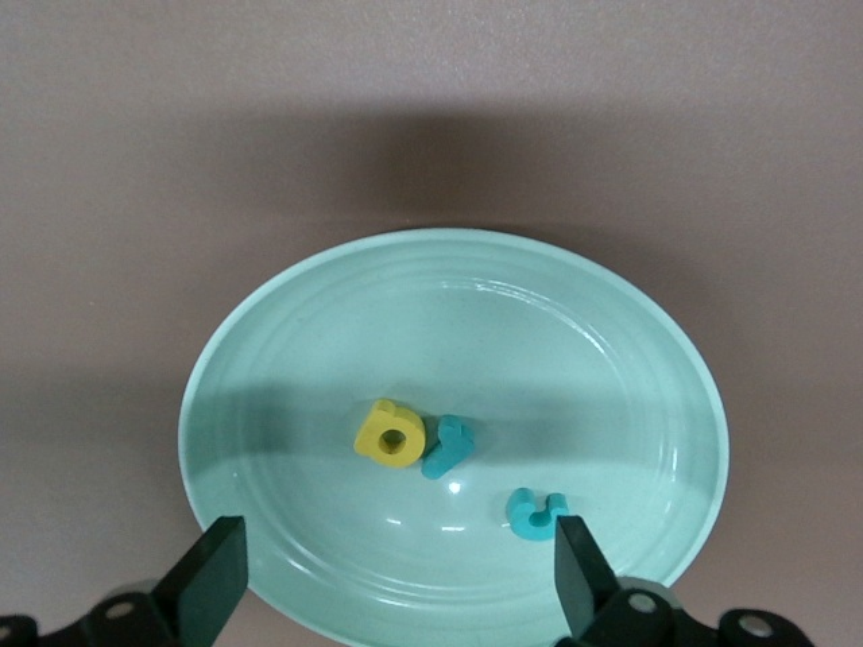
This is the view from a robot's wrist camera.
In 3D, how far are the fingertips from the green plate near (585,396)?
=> 8.3 cm
